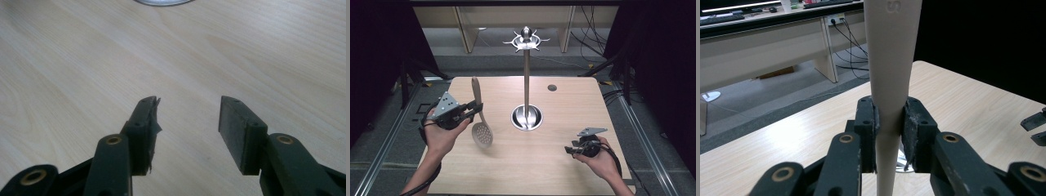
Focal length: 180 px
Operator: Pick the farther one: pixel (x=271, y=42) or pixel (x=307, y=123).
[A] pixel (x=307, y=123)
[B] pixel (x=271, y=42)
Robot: [B] pixel (x=271, y=42)
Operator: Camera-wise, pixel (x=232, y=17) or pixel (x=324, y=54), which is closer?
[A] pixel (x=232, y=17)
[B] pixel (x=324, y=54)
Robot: [B] pixel (x=324, y=54)
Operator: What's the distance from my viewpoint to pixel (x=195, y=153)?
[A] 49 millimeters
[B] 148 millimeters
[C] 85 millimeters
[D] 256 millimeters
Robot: [B] 148 millimeters
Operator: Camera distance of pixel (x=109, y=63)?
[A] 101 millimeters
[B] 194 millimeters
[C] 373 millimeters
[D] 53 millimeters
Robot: [B] 194 millimeters
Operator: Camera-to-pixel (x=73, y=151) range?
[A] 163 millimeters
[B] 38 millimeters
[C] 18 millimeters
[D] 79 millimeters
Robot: [A] 163 millimeters
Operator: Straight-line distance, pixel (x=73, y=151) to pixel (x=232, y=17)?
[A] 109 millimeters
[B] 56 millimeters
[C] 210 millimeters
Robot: [C] 210 millimeters
